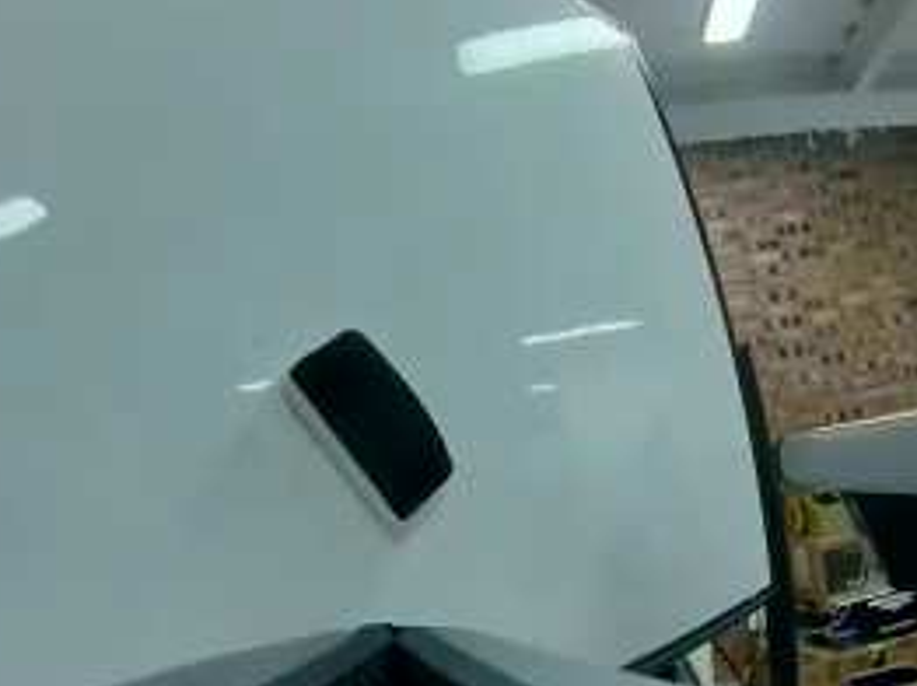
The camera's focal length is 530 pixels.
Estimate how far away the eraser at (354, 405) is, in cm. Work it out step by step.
Physical size ≈ 11.5 cm
Edges: (313, 352), (431, 503)
Size in the image = √((431 - 313)² + (503 - 352)²) = 192 px
Depth = focal length × physical size / size in the image = 530 × 11.5 / 192 = 31.7 cm
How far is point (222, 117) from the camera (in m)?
0.342
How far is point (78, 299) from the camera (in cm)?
26.4
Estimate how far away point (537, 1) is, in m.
0.664
